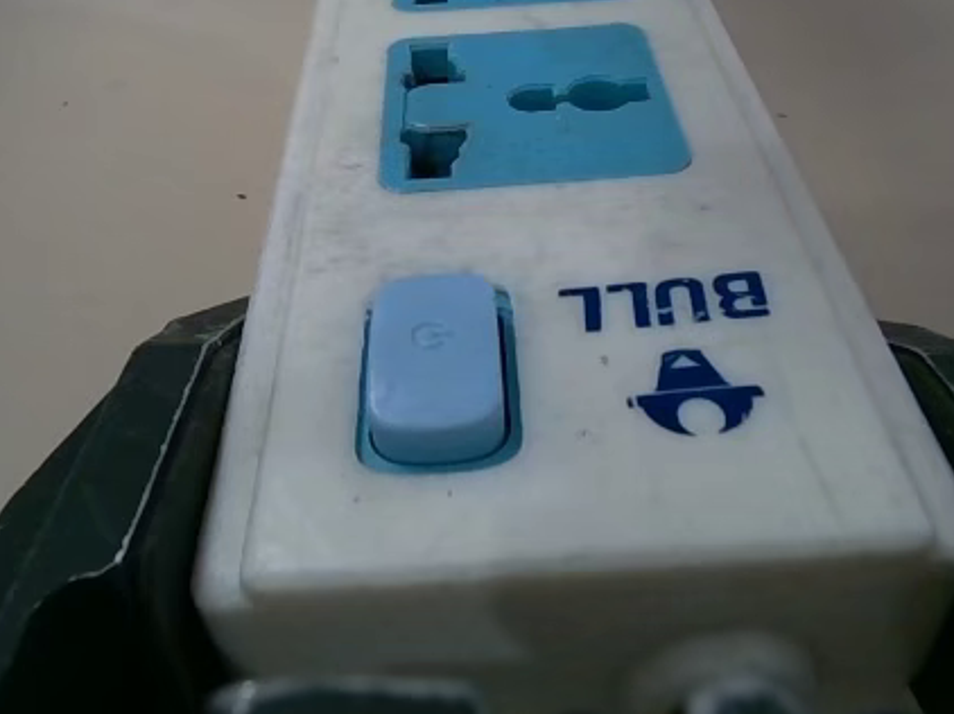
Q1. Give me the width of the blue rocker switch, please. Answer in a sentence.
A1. That'd be about 1.0 centimetres.

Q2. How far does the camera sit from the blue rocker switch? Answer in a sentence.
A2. The depth is 6.4 centimetres.

